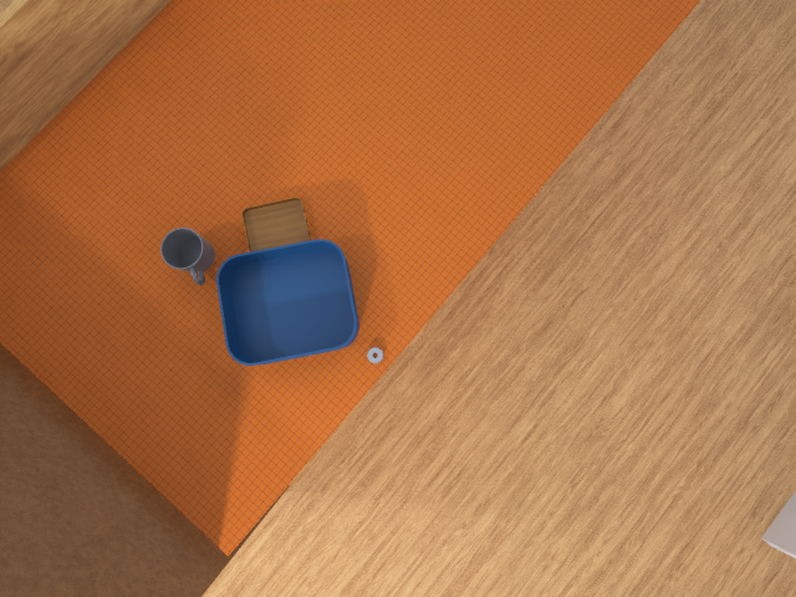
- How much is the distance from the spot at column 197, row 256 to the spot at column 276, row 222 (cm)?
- 18.2 cm
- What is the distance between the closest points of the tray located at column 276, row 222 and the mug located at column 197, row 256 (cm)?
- 7.4 cm
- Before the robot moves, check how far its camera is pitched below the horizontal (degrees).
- 83°
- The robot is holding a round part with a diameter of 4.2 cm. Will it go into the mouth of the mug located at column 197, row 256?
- yes
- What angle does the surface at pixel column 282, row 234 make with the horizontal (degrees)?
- 0°
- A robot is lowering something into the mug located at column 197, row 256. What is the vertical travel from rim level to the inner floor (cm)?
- 6.7 cm
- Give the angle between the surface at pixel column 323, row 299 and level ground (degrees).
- 0°
